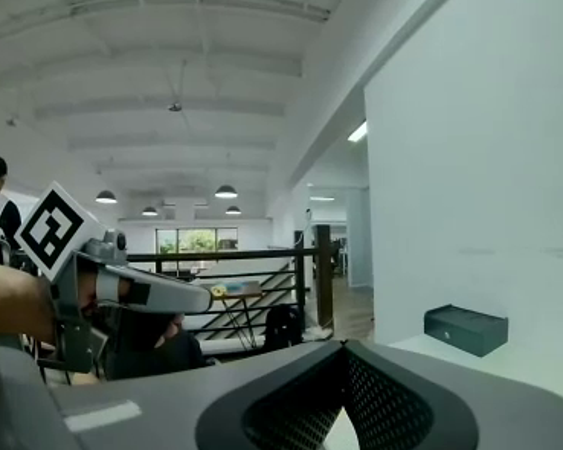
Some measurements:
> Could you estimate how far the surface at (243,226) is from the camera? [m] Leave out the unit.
5.29
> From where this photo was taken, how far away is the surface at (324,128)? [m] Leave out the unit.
1.96
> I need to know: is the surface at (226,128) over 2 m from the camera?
Yes.
